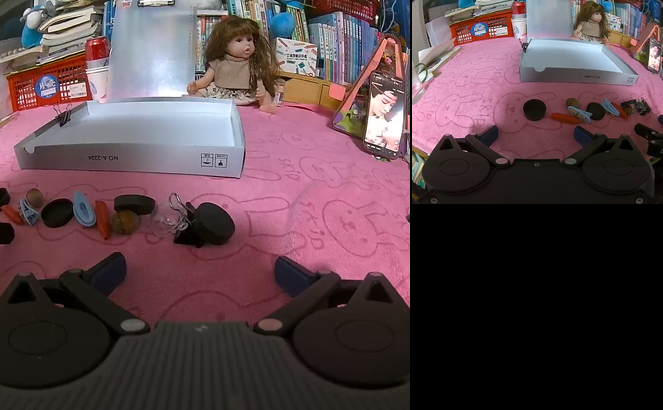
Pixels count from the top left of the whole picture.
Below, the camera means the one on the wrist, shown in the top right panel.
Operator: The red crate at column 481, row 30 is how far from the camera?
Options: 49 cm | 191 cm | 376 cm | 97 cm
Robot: 49 cm
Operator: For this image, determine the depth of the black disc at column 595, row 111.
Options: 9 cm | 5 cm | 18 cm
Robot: 18 cm
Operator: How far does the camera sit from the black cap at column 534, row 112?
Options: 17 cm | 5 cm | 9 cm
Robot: 17 cm
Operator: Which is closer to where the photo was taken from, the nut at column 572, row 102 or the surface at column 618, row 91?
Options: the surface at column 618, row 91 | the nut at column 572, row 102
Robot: the nut at column 572, row 102
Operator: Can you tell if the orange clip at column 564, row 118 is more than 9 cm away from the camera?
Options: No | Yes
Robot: Yes
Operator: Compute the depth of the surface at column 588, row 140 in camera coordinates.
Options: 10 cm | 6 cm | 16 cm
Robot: 10 cm
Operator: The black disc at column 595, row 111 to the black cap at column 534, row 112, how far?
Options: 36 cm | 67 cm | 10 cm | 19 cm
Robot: 10 cm
